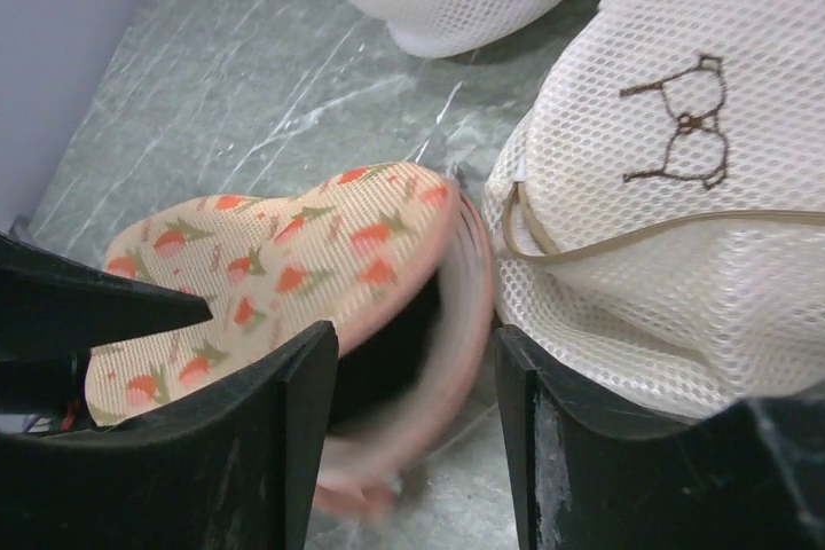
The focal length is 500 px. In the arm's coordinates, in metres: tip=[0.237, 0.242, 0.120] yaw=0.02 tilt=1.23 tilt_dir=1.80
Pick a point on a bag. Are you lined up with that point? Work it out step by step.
Bag: at (690, 314)
Going straight down, the gripper lands at: (541, 371)
Offset right in the picture ≈ 0.071 m
Offset up in the picture ≈ 0.011 m
Picture right, in the arm's axes = (cos(yaw), sin(yaw)) = (cos(0.02), sin(0.02)) = (1.000, 0.020)
Picture up, in the arm's axes = (-sin(yaw), cos(yaw)) = (-0.020, 1.000)
Move = offset right * picture right + offset up * picture up = 0.071 * (1.000, 0.020) + 0.011 * (-0.020, 1.000) = (0.071, 0.012) m
Goal = tip + move = (0.237, 0.242) + (0.071, 0.012) = (0.308, 0.254) m
Length of the move = sqrt(0.071^2 + 0.012^2) = 0.072 m
Lined up (within 0.02 m)? 0.072 >= 0.02, so no
